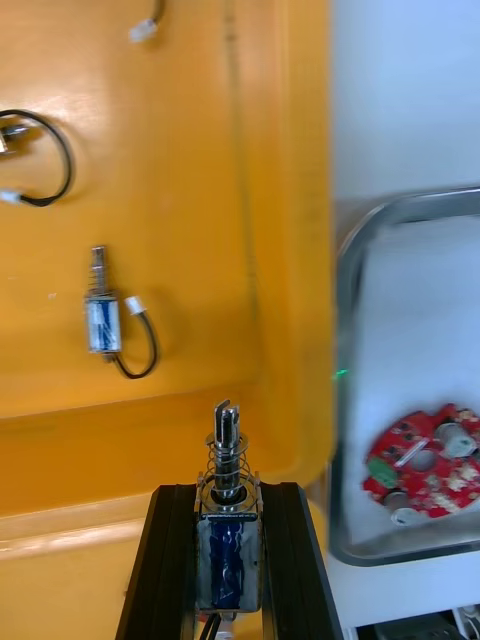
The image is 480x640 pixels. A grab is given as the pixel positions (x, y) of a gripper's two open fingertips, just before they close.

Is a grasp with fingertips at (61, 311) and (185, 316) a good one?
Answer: Yes

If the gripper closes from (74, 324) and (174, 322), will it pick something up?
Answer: Yes

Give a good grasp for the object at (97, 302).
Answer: [[66, 314], [179, 309]]

